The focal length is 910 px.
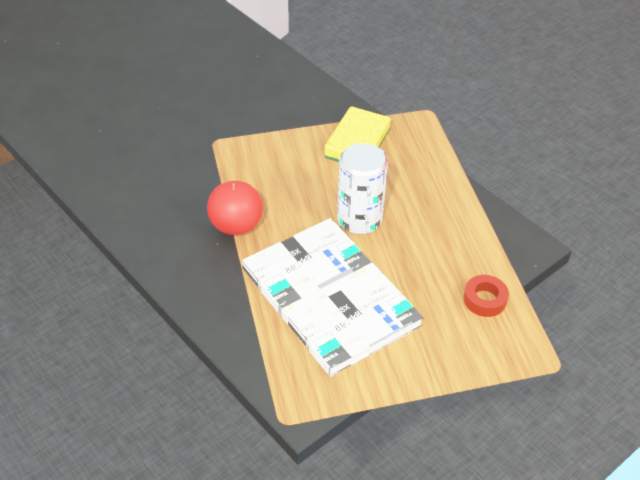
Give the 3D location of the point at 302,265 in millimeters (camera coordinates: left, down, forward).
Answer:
(24, 35, 1252)

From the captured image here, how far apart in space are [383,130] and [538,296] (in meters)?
1.09

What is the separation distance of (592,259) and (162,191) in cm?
147.0

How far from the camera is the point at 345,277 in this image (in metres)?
1.24

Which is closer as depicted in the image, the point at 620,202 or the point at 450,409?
the point at 450,409

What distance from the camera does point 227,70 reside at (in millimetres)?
1577

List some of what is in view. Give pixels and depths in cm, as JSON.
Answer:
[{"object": "book", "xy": [331, 296], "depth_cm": 121.5}, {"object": "can", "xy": [361, 188], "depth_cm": 124.5}]

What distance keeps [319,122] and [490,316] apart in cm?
45.9

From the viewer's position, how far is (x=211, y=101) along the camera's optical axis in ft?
4.98

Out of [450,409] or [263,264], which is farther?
[450,409]

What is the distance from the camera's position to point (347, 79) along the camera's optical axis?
298.7 centimetres

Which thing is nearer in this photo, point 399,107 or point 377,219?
point 377,219

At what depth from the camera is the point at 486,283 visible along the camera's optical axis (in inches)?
48.69

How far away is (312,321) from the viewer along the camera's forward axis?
3.892 feet

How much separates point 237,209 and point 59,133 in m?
0.38

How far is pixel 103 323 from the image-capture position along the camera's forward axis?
7.516 feet

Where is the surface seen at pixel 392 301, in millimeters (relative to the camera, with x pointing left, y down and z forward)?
(-96, 82, 1211)

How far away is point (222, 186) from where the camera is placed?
50.45 inches
